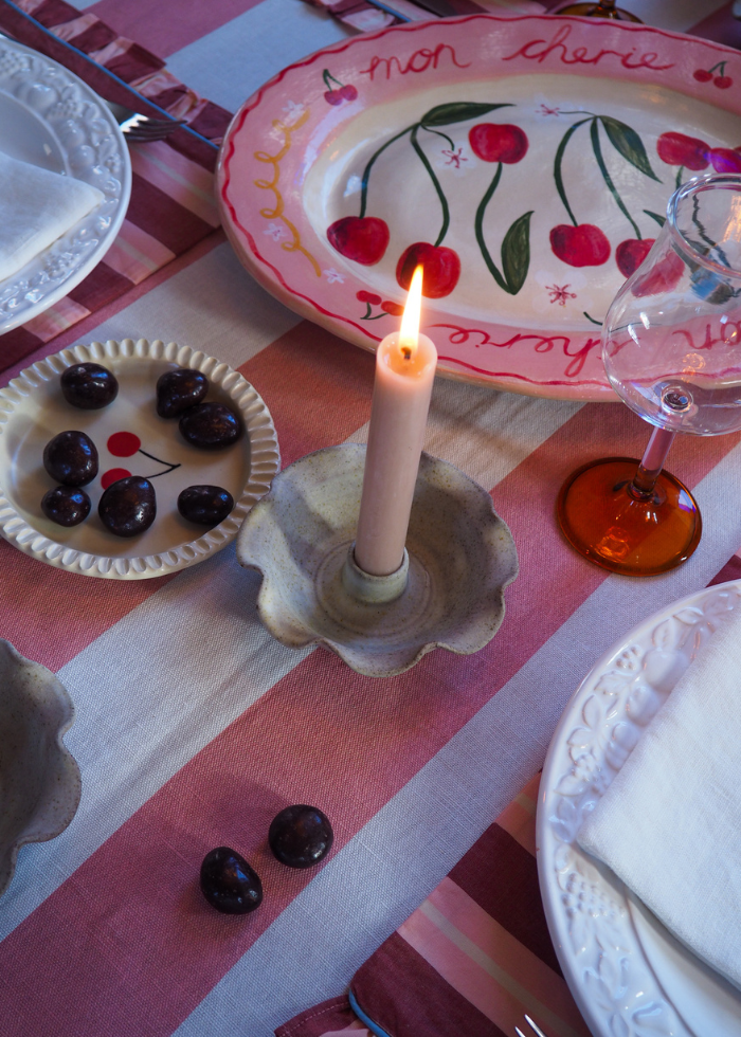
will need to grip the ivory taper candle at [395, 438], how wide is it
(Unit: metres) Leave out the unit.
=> 0.020
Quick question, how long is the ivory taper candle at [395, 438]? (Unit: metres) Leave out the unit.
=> 0.119
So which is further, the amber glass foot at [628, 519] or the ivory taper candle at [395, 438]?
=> amber glass foot
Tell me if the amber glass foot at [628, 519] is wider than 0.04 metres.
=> Yes
